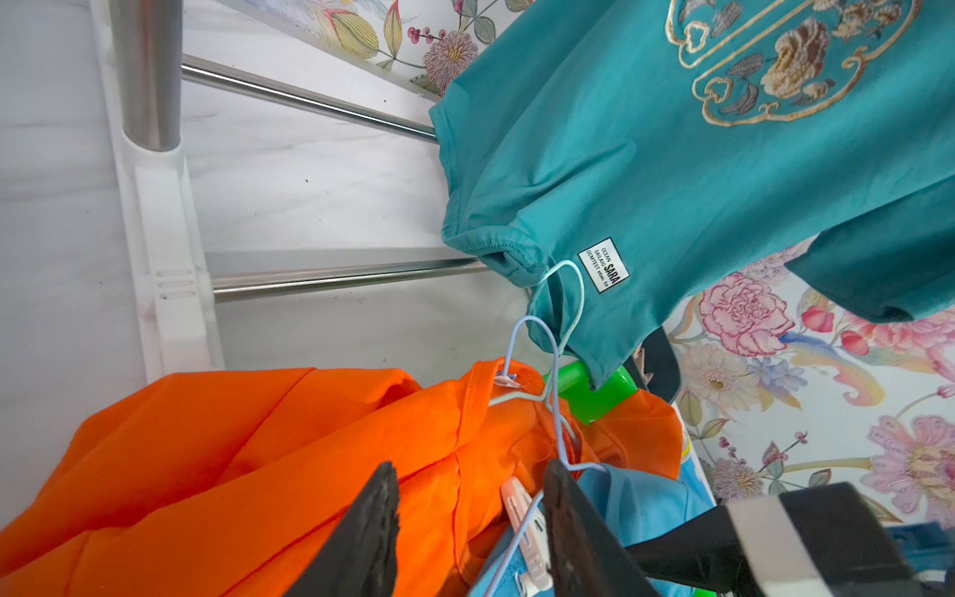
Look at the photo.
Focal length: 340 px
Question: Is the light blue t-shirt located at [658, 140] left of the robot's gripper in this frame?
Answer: no

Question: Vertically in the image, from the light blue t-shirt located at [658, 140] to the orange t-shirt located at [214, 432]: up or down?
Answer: down

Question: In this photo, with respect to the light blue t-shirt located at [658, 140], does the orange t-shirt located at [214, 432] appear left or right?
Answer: left

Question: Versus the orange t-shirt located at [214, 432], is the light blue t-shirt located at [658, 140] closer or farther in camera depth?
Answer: farther

